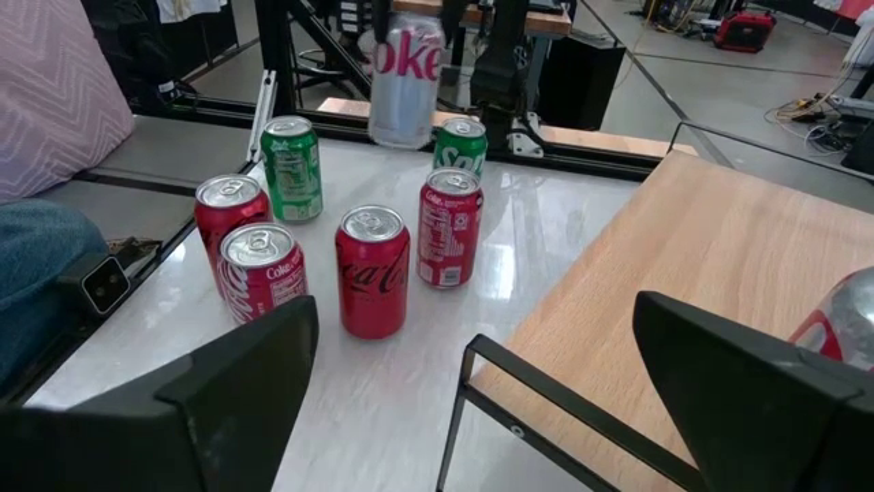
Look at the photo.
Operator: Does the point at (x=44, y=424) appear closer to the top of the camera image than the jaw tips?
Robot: No
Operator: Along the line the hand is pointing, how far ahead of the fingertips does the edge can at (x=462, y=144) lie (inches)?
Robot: 17.5 inches
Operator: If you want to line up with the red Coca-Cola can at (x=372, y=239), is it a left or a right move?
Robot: Left
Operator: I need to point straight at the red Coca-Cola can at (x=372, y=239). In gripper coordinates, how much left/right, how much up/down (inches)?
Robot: Left: 2.5 inches, down: 2.6 inches
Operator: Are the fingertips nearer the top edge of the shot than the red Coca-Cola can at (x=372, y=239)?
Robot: No
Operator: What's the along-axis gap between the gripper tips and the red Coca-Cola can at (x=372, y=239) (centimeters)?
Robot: 24.2 centimeters
